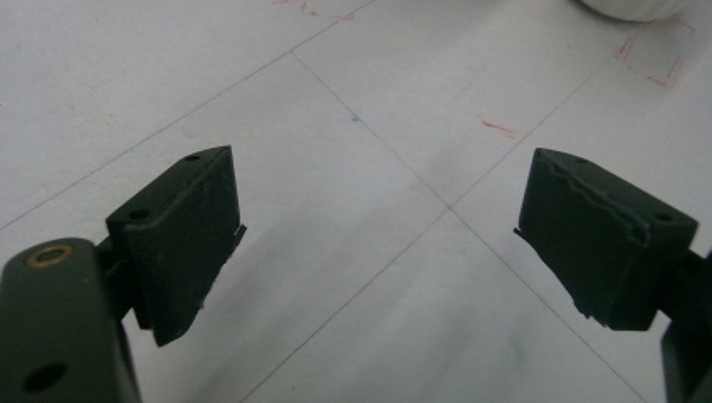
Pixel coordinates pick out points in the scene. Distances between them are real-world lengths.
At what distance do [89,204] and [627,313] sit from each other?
15.4 centimetres

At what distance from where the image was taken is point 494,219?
132 mm

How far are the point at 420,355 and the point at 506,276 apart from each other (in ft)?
0.131

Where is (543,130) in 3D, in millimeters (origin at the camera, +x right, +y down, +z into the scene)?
(76, -29, 148)

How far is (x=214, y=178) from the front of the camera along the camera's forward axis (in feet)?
0.282

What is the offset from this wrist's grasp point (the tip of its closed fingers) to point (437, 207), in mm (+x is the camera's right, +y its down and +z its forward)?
(25, 7, 24)

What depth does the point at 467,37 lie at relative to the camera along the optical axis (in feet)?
0.536

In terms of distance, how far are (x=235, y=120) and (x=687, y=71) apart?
0.199 m

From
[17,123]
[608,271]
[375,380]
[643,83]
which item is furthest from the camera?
[643,83]

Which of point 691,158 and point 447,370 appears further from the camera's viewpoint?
point 691,158

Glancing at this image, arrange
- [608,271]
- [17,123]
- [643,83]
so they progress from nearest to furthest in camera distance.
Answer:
1. [608,271]
2. [17,123]
3. [643,83]

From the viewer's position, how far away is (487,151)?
14.3 cm

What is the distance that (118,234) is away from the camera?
6.6cm

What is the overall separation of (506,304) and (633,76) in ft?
0.405

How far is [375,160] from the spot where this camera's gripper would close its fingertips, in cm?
3.2

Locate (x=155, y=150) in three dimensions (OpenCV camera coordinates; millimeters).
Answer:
(-73, -19, 132)

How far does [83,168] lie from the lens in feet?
0.417

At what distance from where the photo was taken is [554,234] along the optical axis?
0.086m

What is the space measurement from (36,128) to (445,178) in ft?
0.497

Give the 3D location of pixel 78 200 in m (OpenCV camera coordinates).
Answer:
(-0.094, 0.000, 0.123)

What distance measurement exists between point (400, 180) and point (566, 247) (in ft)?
0.210

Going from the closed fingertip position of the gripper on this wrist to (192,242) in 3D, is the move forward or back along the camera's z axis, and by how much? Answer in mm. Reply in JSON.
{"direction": "back", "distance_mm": 30}

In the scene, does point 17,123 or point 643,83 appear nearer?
point 17,123

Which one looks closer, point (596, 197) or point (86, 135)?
point (596, 197)

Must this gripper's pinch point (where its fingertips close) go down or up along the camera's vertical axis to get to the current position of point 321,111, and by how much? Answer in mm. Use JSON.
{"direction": "up", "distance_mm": 31}

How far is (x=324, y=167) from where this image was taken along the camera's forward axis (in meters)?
0.135

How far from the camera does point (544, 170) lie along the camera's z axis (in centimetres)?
8.7
